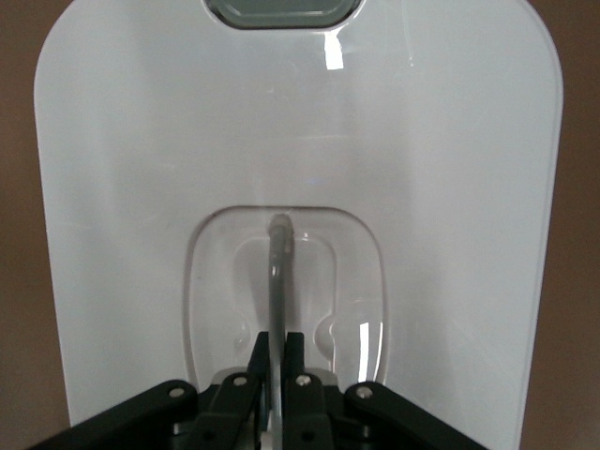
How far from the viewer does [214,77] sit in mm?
155

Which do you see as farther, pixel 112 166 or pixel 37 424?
pixel 37 424

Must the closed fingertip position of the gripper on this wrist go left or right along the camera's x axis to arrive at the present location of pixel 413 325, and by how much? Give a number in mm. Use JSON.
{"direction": "right", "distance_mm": 62}

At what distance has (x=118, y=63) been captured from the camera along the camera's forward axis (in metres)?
0.155

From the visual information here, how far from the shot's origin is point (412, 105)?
0.496ft

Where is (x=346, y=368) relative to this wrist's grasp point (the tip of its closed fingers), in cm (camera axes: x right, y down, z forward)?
(3.2, 0.6, 1.4)

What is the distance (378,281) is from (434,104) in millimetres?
82

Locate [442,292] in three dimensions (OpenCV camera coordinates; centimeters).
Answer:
(6.4, 2.9, 16.6)

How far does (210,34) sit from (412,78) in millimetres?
85

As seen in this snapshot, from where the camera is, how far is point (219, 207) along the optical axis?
16.9 cm

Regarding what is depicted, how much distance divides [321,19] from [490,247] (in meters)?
0.122

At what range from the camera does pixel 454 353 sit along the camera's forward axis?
170 millimetres

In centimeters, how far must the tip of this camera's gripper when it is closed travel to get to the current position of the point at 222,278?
4.9

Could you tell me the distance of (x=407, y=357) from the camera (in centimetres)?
17.2

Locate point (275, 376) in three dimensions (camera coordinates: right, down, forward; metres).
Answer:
(-0.011, 0.058, 0.142)

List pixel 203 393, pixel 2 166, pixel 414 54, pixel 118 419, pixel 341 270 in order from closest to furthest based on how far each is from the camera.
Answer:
1. pixel 118 419
2. pixel 203 393
3. pixel 414 54
4. pixel 341 270
5. pixel 2 166

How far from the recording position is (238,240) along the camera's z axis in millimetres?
171

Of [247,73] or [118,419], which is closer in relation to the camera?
[118,419]

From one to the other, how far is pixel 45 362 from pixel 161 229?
0.392 metres

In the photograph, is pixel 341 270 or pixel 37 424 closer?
pixel 341 270

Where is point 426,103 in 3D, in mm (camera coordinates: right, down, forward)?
(51, -52, 151)

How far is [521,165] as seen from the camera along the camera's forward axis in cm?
15.7

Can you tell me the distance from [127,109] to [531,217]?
0.296 m

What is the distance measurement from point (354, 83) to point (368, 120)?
1.6 cm

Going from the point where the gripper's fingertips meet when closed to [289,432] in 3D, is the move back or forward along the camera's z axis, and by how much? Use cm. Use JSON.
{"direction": "back", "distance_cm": 7.8}

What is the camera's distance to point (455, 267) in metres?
0.163

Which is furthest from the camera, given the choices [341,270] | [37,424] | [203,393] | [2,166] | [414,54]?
[37,424]
